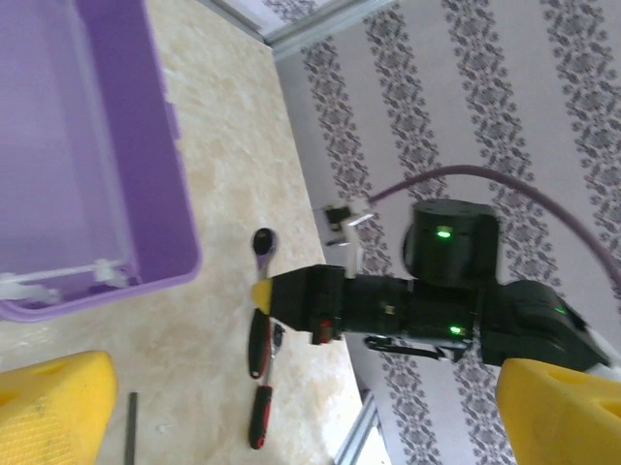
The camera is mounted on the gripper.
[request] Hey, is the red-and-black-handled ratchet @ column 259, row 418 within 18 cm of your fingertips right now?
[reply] No.
